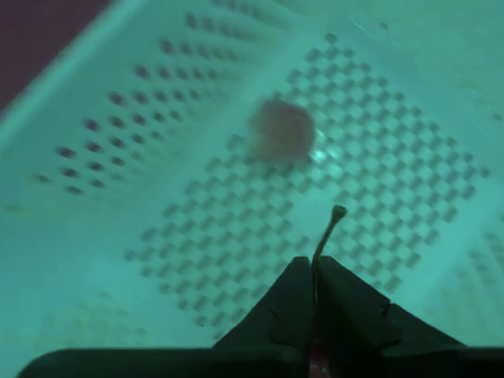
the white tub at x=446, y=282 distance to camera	175mm.
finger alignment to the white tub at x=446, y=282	Right 70mm and down 40mm.
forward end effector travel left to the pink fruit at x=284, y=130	71mm.
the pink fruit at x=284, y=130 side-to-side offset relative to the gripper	Left 7mm.
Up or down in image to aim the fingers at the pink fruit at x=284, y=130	Up.
